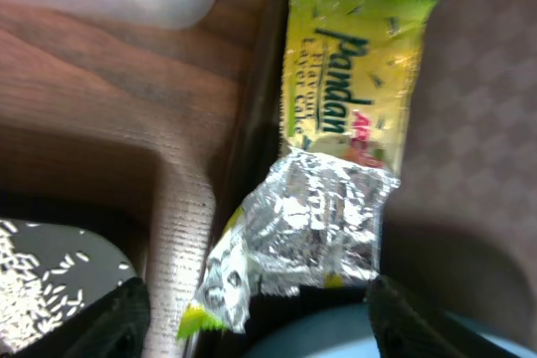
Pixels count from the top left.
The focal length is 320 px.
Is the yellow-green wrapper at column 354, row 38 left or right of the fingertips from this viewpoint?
Right.
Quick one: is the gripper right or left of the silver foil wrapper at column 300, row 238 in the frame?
Left.
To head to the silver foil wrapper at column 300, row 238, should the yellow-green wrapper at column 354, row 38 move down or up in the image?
Down.
